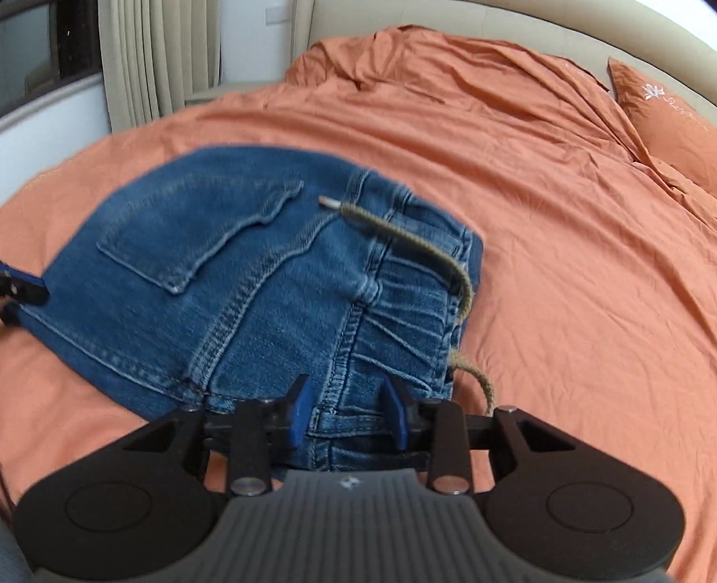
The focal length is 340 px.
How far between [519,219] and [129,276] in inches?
13.07

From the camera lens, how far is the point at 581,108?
0.610 m

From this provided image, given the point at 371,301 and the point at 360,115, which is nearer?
the point at 371,301

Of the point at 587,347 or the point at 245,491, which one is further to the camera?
the point at 587,347

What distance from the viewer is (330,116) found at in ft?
1.540

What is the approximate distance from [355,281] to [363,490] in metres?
0.130

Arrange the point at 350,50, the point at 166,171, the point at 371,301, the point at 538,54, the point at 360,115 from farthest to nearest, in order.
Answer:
1. the point at 350,50
2. the point at 538,54
3. the point at 360,115
4. the point at 166,171
5. the point at 371,301

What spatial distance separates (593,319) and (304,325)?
0.213 m

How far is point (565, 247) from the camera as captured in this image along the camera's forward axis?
281mm

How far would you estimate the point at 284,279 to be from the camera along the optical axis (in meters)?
0.172

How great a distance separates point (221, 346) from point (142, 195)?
0.653 feet

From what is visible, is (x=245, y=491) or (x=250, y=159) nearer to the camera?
(x=245, y=491)

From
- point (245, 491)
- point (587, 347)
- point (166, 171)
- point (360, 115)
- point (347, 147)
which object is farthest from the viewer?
point (360, 115)

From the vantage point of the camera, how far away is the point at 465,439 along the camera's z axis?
7.3 centimetres

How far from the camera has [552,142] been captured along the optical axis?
0.565 metres

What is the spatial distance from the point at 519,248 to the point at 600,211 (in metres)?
0.178

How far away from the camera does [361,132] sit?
1.429ft

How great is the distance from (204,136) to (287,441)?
46.8cm

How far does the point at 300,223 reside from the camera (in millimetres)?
211

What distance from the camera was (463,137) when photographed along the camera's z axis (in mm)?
473

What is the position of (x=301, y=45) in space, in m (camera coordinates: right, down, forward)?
(-0.213, -0.958, 1.067)

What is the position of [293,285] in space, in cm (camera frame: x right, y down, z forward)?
(-3.3, -0.3, 17.1)

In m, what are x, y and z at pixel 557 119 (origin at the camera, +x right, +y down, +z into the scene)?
(0.454, -0.395, 0.616)
